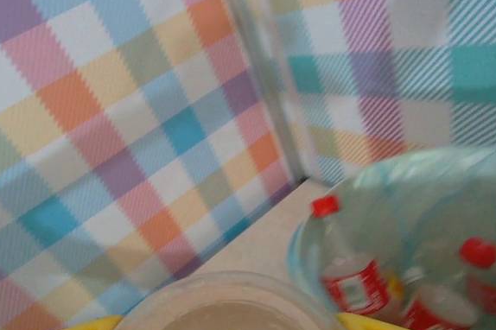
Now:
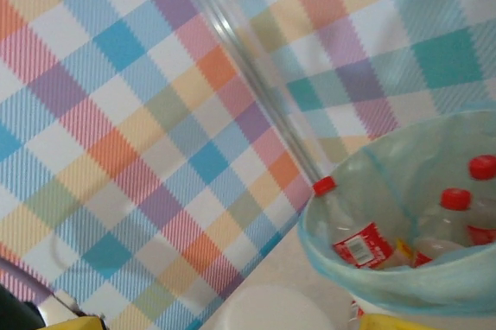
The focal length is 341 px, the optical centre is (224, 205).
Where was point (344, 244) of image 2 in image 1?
[337, 283]
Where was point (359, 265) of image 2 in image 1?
[351, 310]
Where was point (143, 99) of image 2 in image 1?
[117, 41]
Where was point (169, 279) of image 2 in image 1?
[120, 254]
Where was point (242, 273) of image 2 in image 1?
[201, 256]
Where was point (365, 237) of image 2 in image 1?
[363, 280]
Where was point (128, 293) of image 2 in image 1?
[69, 265]
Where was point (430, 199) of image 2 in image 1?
[436, 237]
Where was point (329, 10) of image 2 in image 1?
out of view
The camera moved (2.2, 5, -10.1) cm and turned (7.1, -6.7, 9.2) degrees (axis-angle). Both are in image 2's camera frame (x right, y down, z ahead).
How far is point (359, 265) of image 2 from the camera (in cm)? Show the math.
Same point in image 1: (351, 310)
Lens distortion: small
Corrected for the turn = (351, 310) rotated by (-7.1, 6.7, -9.2) degrees = (427, 338)
Parallax in y = 338 - 265 = 73 px
Pixels from centre = 338 - 205 = 133 px
Depth = (focal length * move down - pixels from centre * move ahead) / parallax = (341 * 5 - 133 * (-10.1)) / 73 = (1705 - (-1343.3)) / 73 = 3048.3 / 73 = 41.8 cm
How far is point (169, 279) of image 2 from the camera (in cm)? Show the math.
Same point in image 1: (120, 254)
Lens distortion: small
Corrected for the turn = (120, 254) rotated by (-7.1, 6.7, -9.2) degrees = (172, 309)
Parallax in y = 309 - 279 = 30 px
Pixels from centre = 309 - 205 = 104 px
Depth = (focal length * move down - pixels from centre * move ahead) / parallax = (341 * 5 - 104 * (-10.1)) / 30 = (1705 - (-1050.4)) / 30 = 2755.4 / 30 = 91.8 cm
